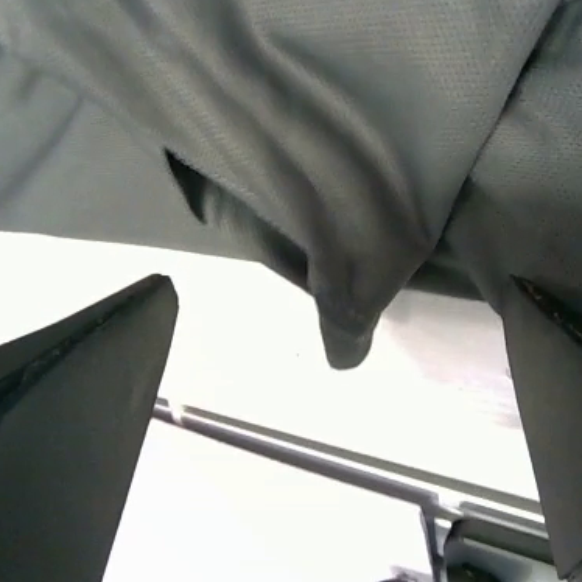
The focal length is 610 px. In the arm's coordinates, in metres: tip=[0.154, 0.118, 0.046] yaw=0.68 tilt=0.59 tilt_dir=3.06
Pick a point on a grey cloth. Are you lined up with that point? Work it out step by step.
Grey cloth: at (344, 63)
Where the gripper would land: (360, 265)
Error right in the picture ≈ -0.010 m
Error up in the picture ≈ 0.049 m
Picture right, in the arm's axes = (cos(yaw), sin(yaw)) = (cos(0.68), sin(0.68)) = (0.778, 0.629)
Picture up, in the arm's axes = (-sin(yaw), cos(yaw)) = (-0.629, 0.778)
Move = error right × picture right + error up × picture up = -0.010 × (0.778, 0.629) + 0.049 × (-0.629, 0.778) = (-0.039, 0.032) m
New position = tip + move = (0.154, 0.118) + (-0.039, 0.032) = (0.115, 0.150) m
Length of the move = √((-0.039)² + 0.032²) = 0.050 m
Lined up (within 0.02 m)? 0.050 ≥ 0.02, so no
